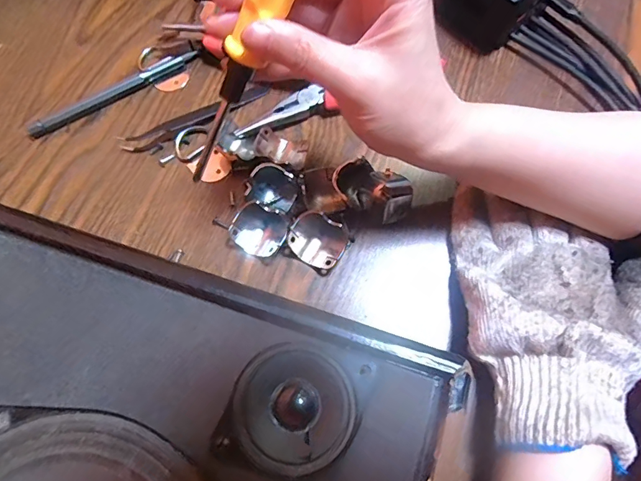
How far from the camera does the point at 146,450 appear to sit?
0.17 meters

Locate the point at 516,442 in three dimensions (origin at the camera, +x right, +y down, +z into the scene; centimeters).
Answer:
(9.7, 9.9, 21.0)

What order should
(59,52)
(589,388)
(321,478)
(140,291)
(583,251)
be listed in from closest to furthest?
1. (321,478)
2. (140,291)
3. (589,388)
4. (583,251)
5. (59,52)

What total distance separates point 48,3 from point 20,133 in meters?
0.12

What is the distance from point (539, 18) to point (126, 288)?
1.173 ft

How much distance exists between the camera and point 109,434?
17.0 centimetres

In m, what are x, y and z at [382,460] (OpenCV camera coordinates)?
(0.025, 0.087, 0.168)

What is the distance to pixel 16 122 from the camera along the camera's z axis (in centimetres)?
31.9

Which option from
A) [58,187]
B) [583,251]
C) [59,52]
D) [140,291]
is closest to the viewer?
[140,291]

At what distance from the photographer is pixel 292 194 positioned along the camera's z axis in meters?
0.30

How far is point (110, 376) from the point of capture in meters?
0.18

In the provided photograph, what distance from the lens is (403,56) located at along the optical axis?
0.605 ft

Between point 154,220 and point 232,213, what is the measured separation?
54 mm

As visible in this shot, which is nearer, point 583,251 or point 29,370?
point 29,370

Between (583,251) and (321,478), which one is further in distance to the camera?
(583,251)

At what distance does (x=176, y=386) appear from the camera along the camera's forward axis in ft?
0.58

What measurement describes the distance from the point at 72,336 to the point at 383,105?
169 mm

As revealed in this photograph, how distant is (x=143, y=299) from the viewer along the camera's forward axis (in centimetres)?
18.9

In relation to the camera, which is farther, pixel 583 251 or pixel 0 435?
pixel 583 251

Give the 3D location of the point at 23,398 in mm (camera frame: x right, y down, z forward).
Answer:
(-121, 65, 173)

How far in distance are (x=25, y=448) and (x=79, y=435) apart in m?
0.02

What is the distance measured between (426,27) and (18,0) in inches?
14.39

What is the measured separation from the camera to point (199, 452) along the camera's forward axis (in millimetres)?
170
